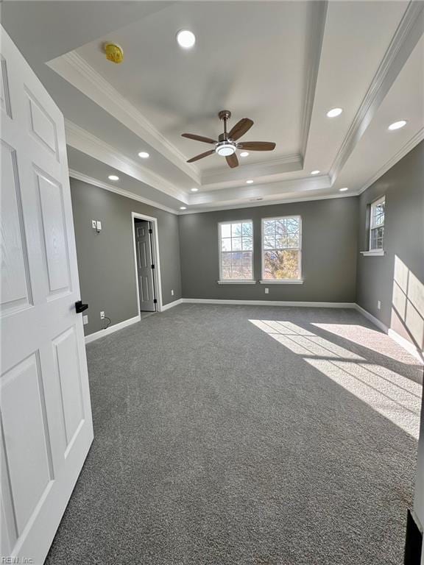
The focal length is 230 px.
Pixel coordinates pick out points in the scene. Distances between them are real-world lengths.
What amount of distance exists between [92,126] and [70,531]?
3240 mm

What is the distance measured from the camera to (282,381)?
228cm

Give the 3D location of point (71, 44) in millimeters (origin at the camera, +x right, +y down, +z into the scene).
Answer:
(-930, -1571, 1521)

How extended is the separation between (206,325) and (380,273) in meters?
3.00

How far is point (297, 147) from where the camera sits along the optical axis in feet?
11.9

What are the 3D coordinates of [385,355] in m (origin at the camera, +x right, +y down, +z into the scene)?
(2.07, 0.87, 2.75)

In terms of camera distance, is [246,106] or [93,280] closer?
[246,106]

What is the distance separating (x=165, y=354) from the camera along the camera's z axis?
3.01m

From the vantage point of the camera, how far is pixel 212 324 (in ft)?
14.2

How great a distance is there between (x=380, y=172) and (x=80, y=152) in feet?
14.0

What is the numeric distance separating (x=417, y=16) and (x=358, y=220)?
152 inches

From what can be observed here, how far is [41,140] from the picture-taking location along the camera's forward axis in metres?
1.10

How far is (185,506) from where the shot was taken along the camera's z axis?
3.78 feet

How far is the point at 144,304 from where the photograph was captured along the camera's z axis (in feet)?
18.2

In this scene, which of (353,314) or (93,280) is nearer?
(93,280)

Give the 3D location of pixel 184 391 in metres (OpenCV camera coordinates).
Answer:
(-0.26, 1.02, 2.17)

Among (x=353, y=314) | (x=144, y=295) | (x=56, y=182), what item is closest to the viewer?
(x=56, y=182)

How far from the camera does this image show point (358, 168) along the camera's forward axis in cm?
346

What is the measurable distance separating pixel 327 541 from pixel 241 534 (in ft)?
1.21

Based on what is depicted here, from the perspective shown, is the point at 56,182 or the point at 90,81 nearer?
the point at 56,182

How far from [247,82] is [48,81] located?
171cm

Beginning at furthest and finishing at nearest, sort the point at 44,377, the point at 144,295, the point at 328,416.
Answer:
1. the point at 144,295
2. the point at 328,416
3. the point at 44,377

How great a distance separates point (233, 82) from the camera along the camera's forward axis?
87.4 inches
